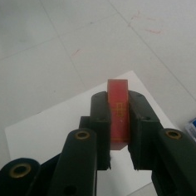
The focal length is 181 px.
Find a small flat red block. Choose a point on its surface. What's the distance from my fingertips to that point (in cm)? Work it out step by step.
Where the fingertips would meet: pixel (114, 110), depth ≈ 11.2 cm
Small flat red block: pixel (118, 94), depth ≈ 9.9 cm
Forward = object depth - fingertip depth = 9.9 - 11.2 = -1.3 cm
Right of the fingertips ≈ 0.1 cm
Down from the fingertips ≈ -1.0 cm
Straight-line distance = sqrt(forward^2 + right^2 + down^2) = sqrt((-1.3)^2 + 0.1^2 + (-1.0)^2) = 1.6 cm
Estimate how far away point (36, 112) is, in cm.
19.0
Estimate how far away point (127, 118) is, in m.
0.09
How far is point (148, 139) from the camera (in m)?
0.08
